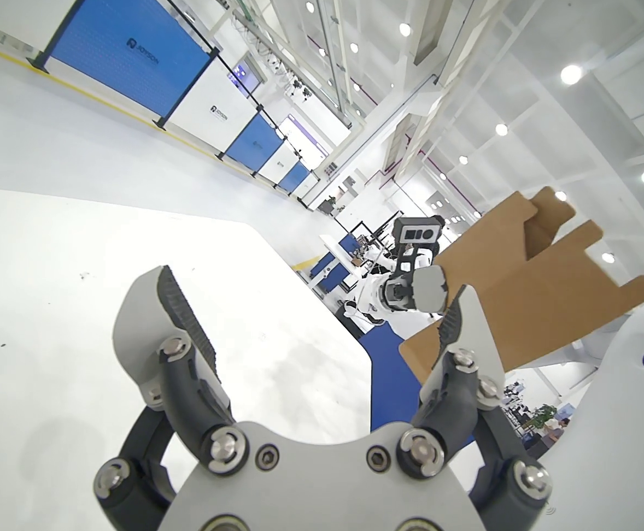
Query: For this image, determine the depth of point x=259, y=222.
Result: About 12.1 feet from the camera.
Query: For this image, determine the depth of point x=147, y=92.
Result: About 9.2 feet from the camera.
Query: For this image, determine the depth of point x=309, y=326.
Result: About 2.1 feet from the camera.
